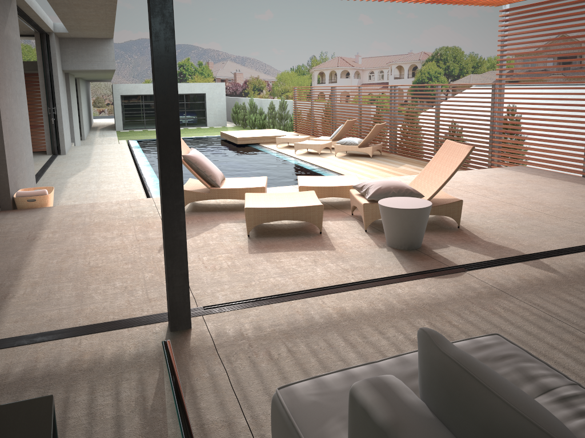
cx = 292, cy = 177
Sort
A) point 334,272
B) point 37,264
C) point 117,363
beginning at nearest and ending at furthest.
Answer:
point 117,363 < point 334,272 < point 37,264

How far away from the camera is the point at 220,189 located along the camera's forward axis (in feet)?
19.3

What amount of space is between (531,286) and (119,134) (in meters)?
26.6

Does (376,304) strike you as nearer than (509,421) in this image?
No

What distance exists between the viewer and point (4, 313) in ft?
10.9

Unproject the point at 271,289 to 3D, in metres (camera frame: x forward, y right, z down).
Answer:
(3.64, -0.15, 0.81)

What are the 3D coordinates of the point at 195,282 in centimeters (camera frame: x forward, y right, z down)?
(380, -73, 79)

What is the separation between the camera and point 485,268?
3920 millimetres

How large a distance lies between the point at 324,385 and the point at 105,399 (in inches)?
46.5

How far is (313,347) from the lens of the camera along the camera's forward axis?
2.78 meters

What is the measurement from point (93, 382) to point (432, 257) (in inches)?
110

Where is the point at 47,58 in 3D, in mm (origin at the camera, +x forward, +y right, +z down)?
(13296, -6447, -3119)

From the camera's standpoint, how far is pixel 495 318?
10.1 feet

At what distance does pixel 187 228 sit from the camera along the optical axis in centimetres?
524

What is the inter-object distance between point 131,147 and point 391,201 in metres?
12.4

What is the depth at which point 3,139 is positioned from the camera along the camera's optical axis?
607 cm

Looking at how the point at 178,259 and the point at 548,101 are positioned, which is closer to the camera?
the point at 178,259

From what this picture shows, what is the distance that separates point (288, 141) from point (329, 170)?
426 centimetres

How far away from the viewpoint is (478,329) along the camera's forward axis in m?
2.94

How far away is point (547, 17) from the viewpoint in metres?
8.08

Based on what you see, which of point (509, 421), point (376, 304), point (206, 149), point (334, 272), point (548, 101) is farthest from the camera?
point (548, 101)

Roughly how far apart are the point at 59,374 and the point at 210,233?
257 cm

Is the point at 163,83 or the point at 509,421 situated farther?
the point at 163,83
